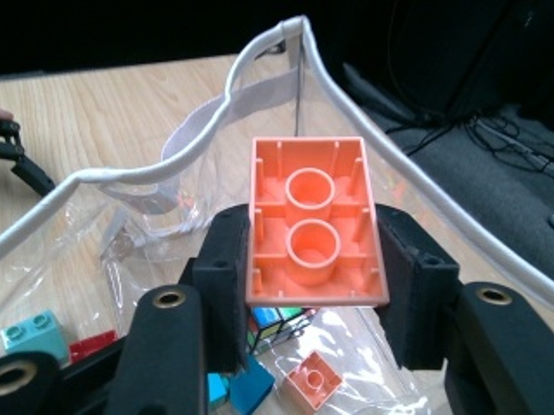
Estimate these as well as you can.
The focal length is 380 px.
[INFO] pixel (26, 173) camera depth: 34.1 centimeters
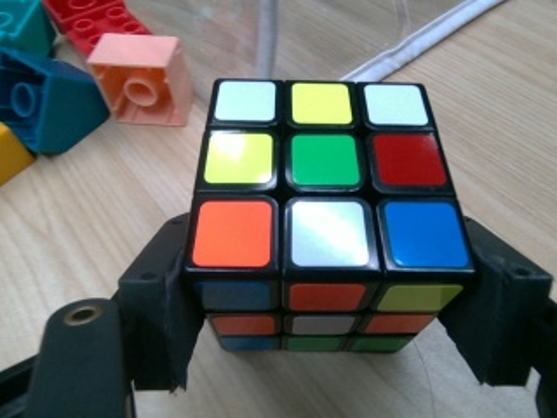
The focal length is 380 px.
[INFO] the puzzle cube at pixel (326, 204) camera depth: 7.2 centimeters
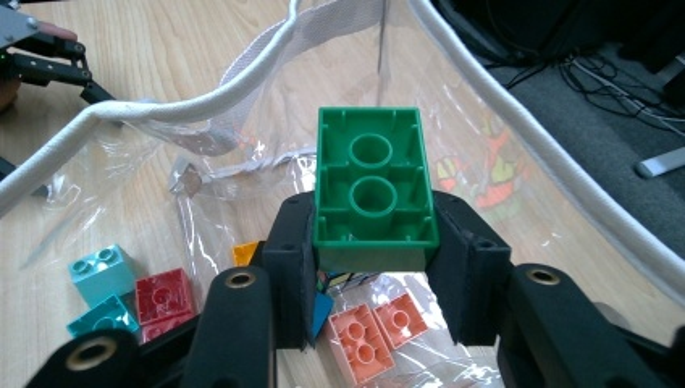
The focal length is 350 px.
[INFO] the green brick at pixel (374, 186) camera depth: 9.1 centimeters
